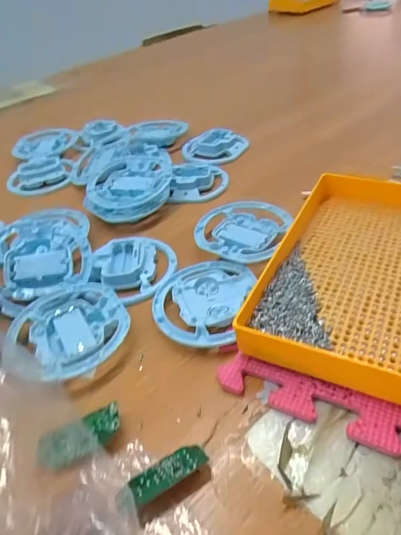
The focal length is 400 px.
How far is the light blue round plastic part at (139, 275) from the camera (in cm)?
42.1
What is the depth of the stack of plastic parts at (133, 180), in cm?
51.6
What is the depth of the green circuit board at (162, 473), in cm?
25.9
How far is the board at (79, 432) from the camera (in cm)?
28.2
